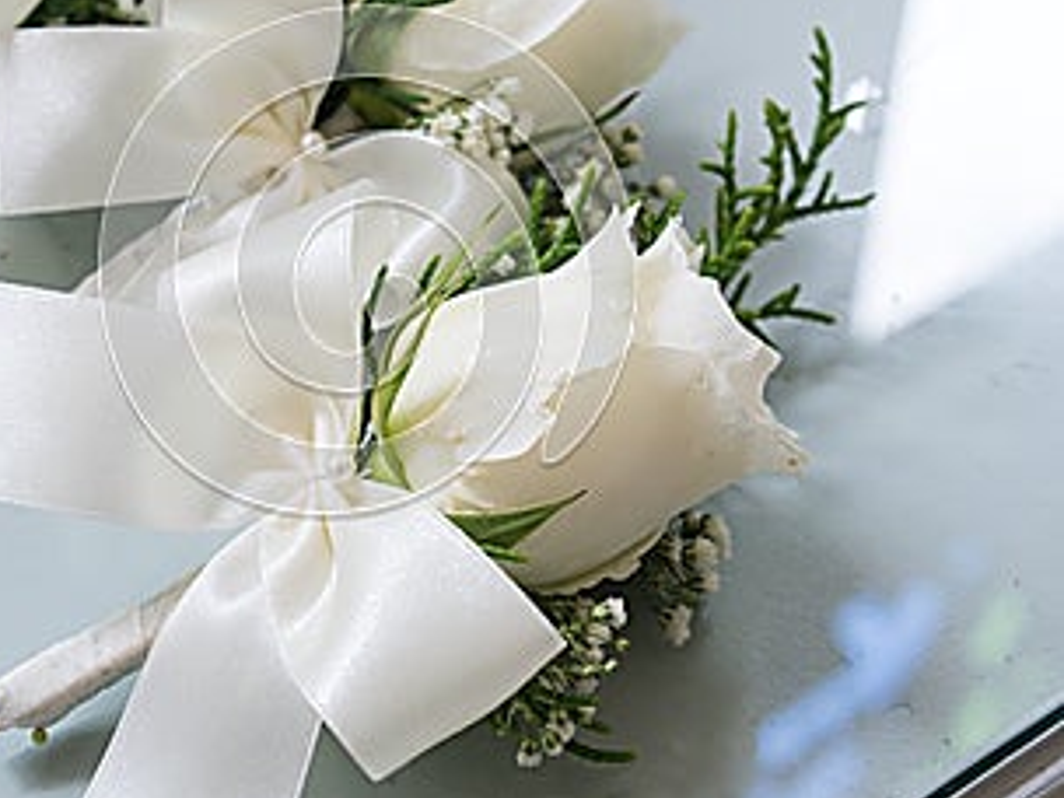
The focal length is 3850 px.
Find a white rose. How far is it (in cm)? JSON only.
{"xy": [589, 404], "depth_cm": 42.4}
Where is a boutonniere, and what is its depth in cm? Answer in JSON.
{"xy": [383, 414], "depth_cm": 43.9}
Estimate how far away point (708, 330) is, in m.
0.428
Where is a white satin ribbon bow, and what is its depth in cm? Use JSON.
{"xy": [285, 460], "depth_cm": 44.2}
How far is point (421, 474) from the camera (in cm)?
43.4
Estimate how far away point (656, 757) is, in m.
0.443
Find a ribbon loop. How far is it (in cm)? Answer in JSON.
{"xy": [173, 71], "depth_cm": 48.4}
